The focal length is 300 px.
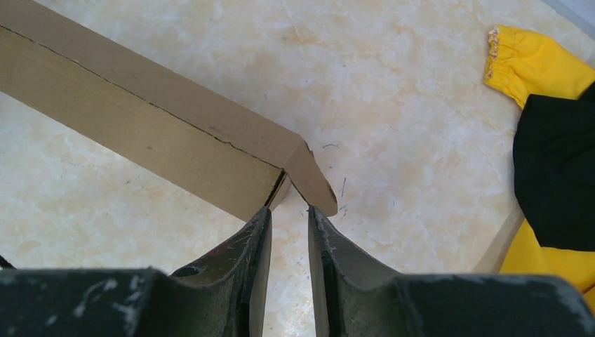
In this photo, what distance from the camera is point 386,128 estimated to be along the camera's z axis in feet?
1.285

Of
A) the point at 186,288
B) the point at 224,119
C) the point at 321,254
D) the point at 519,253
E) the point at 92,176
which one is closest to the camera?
the point at 186,288

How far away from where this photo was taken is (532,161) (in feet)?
1.220

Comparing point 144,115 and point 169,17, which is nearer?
point 144,115

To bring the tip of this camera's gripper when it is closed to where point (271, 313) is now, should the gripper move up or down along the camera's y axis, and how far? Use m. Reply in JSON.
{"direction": "down", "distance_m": 0.154}

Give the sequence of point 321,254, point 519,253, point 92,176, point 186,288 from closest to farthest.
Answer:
1. point 186,288
2. point 321,254
3. point 519,253
4. point 92,176

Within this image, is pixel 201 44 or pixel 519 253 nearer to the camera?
pixel 519 253

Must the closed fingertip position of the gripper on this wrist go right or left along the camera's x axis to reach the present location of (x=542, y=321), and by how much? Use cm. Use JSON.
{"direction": "right", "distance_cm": 2.9}

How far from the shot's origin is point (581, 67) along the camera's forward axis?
0.373 m

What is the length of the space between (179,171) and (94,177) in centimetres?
25.2

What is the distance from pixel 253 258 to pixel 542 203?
40.7 centimetres

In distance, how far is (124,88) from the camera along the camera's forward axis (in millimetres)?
183

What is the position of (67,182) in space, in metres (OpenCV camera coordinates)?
(-0.291, 0.015, 0.379)

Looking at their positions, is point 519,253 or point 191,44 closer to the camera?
point 519,253

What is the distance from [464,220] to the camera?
38.3 cm

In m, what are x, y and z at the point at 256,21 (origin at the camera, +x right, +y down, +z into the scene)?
(-0.055, -0.198, 0.400)

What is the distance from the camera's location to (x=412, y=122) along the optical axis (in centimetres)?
39.3

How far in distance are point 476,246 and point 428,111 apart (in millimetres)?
182

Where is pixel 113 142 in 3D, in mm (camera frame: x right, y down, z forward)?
(-124, -19, 203)

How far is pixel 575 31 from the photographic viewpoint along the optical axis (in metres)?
0.408

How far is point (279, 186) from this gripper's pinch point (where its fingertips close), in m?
0.053

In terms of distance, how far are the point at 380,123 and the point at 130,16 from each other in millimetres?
359

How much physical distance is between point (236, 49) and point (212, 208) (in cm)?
20.8

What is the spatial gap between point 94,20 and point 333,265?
0.479 m

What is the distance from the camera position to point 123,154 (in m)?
0.204

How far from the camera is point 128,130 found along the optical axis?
19.9 cm

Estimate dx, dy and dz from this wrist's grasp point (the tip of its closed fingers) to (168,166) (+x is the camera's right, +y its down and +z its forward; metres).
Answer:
(-0.082, -0.023, 0.053)
